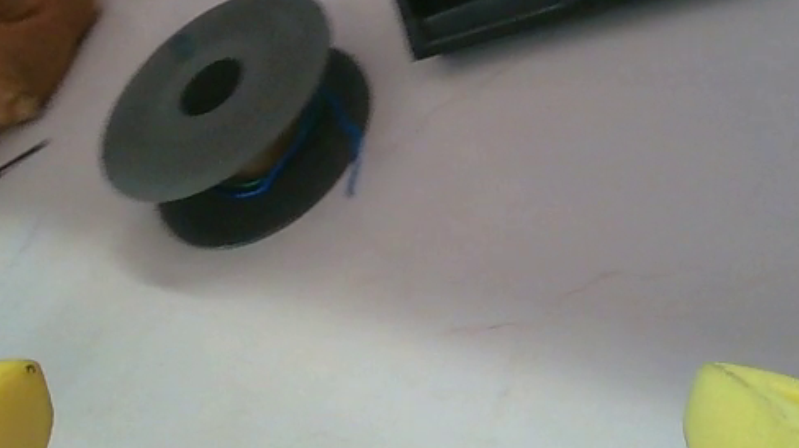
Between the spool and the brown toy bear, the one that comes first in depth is the spool.
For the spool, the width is 15.8 cm.
